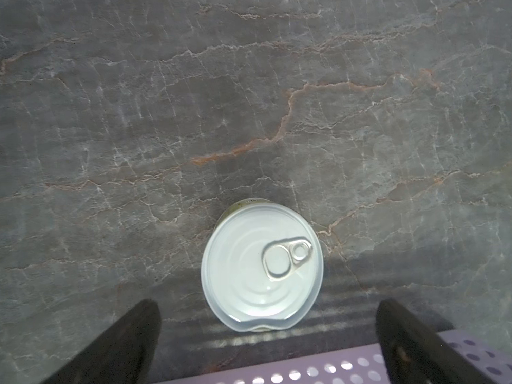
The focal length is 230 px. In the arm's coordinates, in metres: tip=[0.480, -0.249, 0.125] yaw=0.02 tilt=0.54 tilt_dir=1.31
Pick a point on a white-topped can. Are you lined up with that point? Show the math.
White-topped can: at (262, 257)
Going straight down, the gripper lands at: (251, 273)
Offset right in the image ≈ 0.006 m
Offset up in the image ≈ 0.010 m
Image right, in the arm's axes = (cos(yaw), sin(yaw)) = (cos(0.02), sin(0.02)) = (1.000, 0.020)
Image up, in the arm's axes = (-sin(yaw), cos(yaw)) = (-0.020, 1.000)
Move = offset right × image right + offset up × image up = 0.006 × (1.000, 0.020) + 0.010 × (-0.020, 1.000) = (0.006, 0.010) m
Target = tip + move = (0.480, -0.249) + (0.006, 0.010) = (0.486, -0.239) m
Distance to move = √(0.006² + 0.010²) = 0.012 m
Lined up (within 0.02 m)? 0.012 < 0.02, so yes
